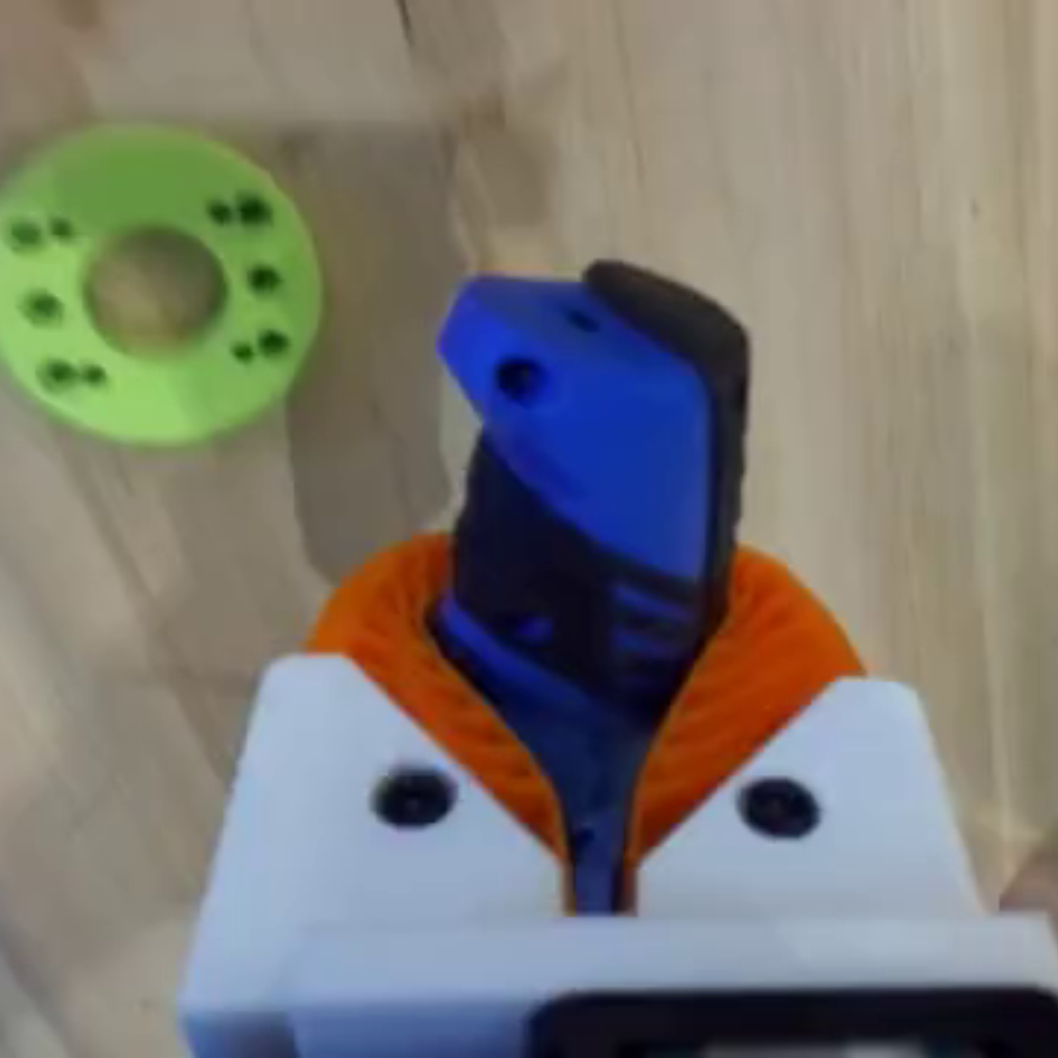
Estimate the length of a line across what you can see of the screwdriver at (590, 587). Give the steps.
Real size ≈ 4.4 cm
Edges: (452, 583), (728, 591)
Size in the image = √((728 − 452)² + (591 − 583)²) = 276 px
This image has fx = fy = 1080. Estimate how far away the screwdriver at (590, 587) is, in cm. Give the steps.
Depth = focal length × real size ÷ size in the image = 1080 × 4.4 ÷ 276 = 17.2 cm
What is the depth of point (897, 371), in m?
0.41
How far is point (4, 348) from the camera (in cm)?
28.1
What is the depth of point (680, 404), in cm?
15.1
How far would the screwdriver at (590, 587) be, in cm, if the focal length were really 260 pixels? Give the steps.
Depth = focal length × real size ÷ size in the image = 260 × 4.4 ÷ 276 = 4.1 cm
